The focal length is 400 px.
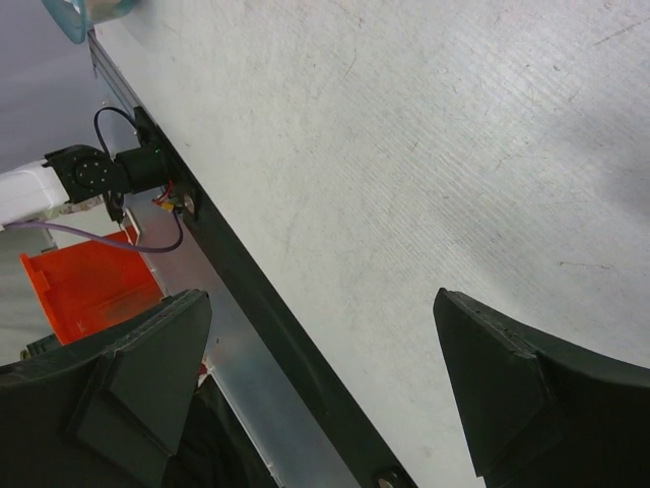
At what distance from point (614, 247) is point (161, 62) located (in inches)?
19.72

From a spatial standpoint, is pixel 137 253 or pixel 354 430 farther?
pixel 137 253

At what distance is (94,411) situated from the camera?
3.03 inches

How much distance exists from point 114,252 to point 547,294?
53.13 inches

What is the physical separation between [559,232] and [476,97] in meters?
0.077

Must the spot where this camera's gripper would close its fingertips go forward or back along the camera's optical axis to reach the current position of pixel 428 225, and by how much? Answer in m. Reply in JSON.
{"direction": "forward", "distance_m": 0.105}

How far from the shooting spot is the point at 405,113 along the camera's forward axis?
0.771 ft

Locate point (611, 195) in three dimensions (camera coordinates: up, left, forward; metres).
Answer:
(0.020, -0.123, 0.168)

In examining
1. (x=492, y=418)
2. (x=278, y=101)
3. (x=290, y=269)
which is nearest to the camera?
(x=492, y=418)

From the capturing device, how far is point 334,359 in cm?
42.6

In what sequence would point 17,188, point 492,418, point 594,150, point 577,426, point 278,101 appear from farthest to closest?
point 17,188 > point 278,101 > point 594,150 > point 492,418 > point 577,426

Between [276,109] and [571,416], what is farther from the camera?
[276,109]

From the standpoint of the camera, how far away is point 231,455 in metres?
1.097

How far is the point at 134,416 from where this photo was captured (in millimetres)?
92

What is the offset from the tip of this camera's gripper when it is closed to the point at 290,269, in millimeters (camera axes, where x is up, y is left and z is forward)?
(-10, 31, 276)

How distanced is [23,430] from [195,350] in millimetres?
77

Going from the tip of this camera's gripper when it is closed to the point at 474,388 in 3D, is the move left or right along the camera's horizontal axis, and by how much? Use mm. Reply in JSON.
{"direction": "right", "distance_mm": 46}

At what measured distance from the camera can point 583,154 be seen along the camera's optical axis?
0.170m

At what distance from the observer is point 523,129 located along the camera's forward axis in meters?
0.186

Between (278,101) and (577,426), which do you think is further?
(278,101)

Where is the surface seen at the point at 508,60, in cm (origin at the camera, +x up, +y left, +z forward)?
(8.3, -8.4, 18.0)

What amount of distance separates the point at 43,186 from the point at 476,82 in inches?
20.29

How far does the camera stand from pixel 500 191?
0.207 m

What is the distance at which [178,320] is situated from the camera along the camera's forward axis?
120 mm

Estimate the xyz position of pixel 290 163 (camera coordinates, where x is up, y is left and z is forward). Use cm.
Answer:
(6.9, 2.8, 35.0)

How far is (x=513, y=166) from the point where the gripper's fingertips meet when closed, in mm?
121

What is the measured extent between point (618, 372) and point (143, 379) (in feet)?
0.330
